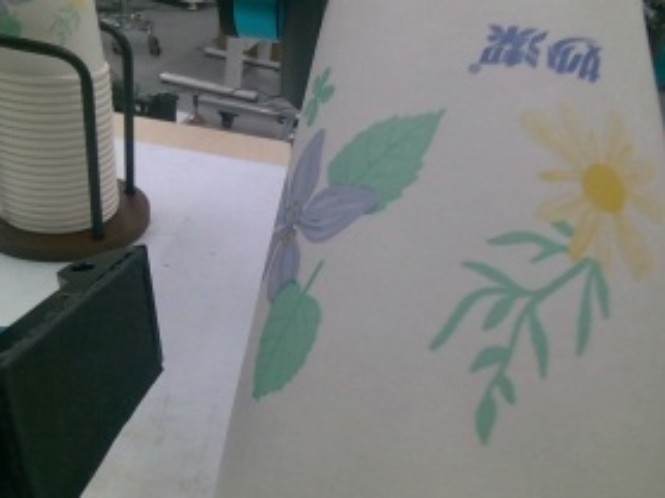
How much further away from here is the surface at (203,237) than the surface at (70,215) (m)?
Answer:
0.051 metres behind.
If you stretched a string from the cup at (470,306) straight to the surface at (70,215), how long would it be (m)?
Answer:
Roughly 0.331 metres in a straight line.
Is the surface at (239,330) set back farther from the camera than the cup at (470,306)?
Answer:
yep
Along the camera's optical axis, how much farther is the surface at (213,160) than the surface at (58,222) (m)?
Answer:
My estimate is 0.165 metres.
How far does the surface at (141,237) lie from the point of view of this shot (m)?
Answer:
Somewhere near 0.370 metres.
